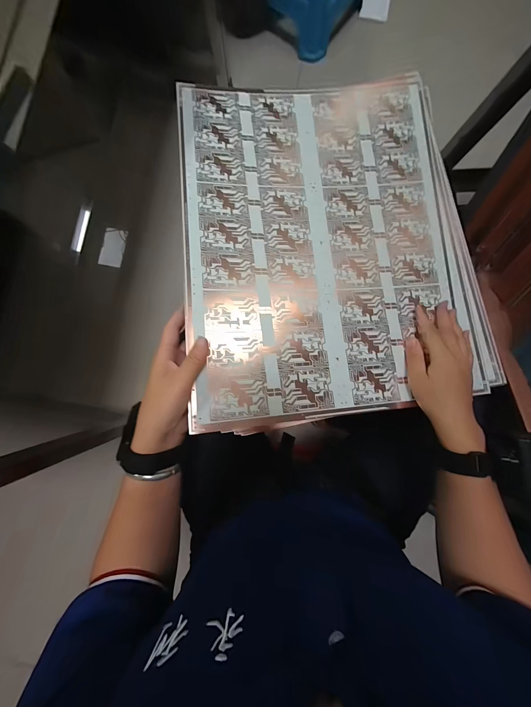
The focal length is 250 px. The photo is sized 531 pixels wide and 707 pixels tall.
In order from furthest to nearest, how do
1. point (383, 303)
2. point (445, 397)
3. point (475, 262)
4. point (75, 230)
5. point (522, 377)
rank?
1. point (75, 230)
2. point (475, 262)
3. point (522, 377)
4. point (383, 303)
5. point (445, 397)

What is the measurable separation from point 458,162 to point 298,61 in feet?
2.483

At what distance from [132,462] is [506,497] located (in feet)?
2.382

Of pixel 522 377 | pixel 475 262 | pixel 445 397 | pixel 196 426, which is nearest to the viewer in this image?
pixel 196 426

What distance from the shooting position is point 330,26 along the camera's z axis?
0.868m

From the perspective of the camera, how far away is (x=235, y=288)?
323 mm

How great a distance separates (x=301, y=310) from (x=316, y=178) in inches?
8.10

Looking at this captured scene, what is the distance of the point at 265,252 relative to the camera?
343mm

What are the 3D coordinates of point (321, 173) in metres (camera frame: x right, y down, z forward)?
(0.083, -0.268, 0.376)

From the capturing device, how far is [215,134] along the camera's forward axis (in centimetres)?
36.5

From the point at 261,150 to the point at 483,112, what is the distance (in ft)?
1.674

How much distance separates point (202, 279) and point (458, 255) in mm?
372

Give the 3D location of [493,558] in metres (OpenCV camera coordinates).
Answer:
(0.242, 0.219, 0.269)

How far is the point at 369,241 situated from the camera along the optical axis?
36.8cm

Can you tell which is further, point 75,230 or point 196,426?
point 75,230

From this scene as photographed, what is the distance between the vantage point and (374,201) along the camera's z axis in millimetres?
375

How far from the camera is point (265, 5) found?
34.49 inches

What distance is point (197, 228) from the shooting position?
1.080 ft

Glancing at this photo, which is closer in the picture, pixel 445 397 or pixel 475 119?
pixel 445 397

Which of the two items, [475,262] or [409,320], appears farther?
[475,262]

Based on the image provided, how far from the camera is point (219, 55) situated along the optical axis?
31.19 inches

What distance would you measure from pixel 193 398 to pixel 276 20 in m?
1.414

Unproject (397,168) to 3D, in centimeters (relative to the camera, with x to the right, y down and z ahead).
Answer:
(19.8, -27.8, 37.9)
